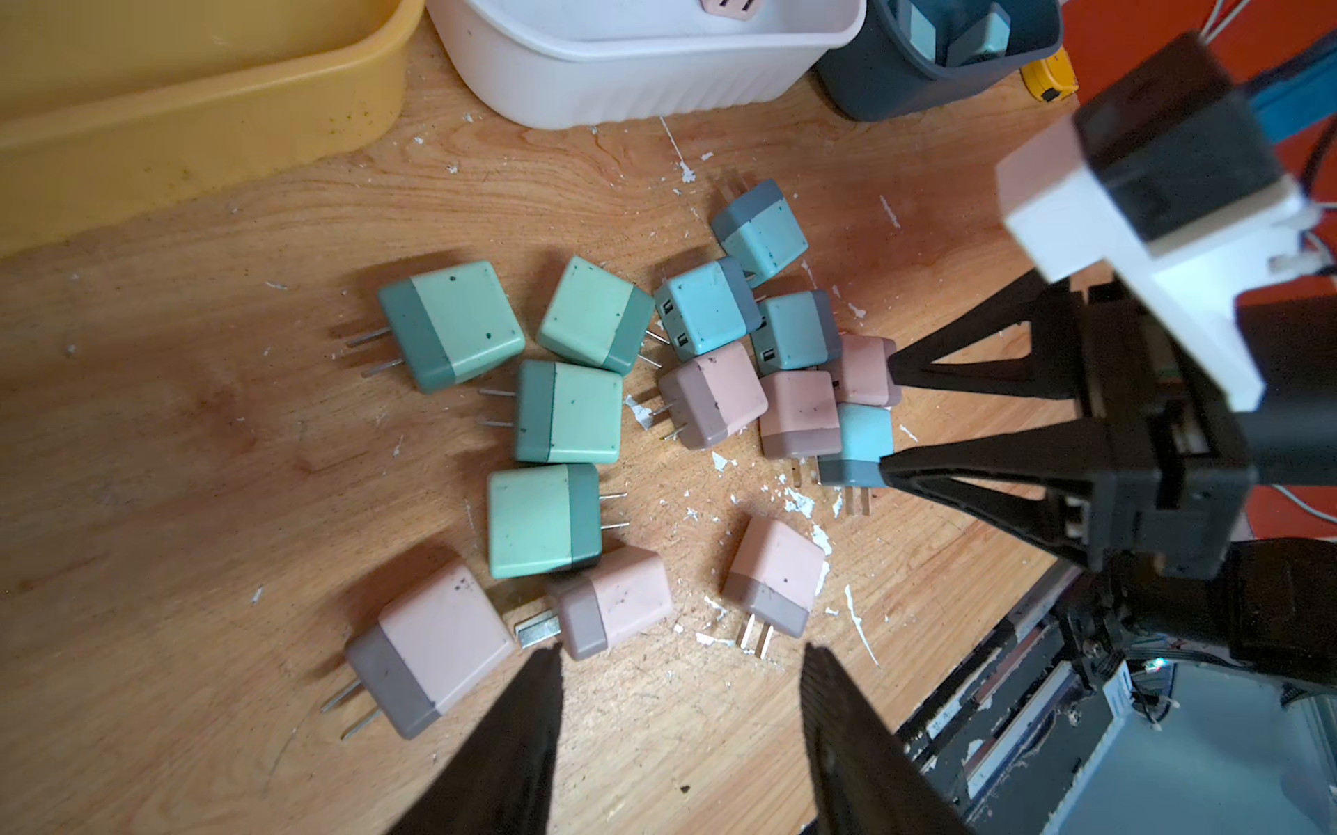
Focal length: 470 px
Jaw opening for one of the plugs? 4.5 cm
Give me the range from the camera to the plugs. 20.4 cm
